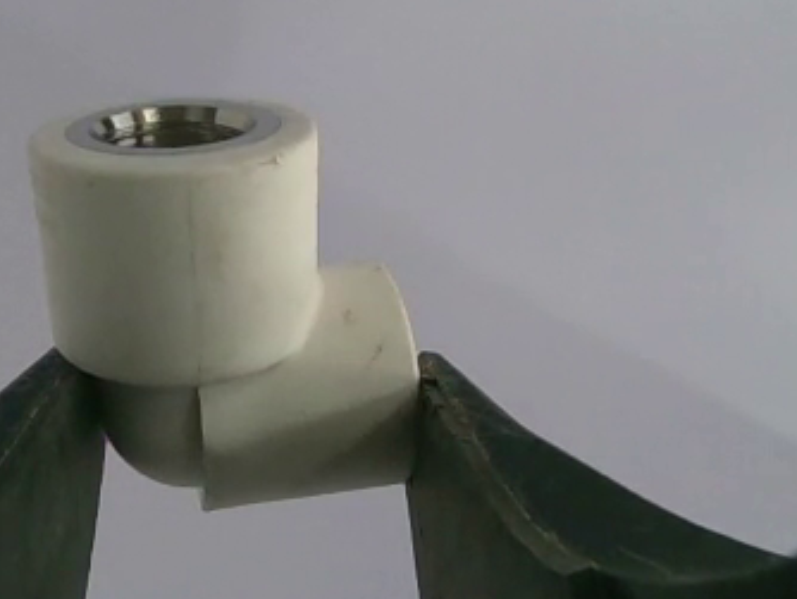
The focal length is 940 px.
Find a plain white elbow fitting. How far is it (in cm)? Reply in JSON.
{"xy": [254, 366], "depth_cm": 11.7}
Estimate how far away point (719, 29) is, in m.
0.711
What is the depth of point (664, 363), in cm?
76.2
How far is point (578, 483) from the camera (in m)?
0.089
